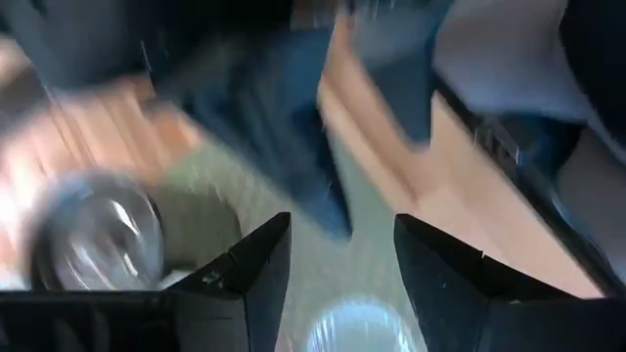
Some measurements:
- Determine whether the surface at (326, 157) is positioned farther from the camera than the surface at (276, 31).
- yes
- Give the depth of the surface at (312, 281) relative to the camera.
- around 36.8 cm
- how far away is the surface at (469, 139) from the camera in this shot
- around 35.3 cm
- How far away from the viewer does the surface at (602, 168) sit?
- around 33.0 cm
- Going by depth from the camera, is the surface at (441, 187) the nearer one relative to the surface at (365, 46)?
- no
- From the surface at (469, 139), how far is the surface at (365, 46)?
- around 23.3 cm
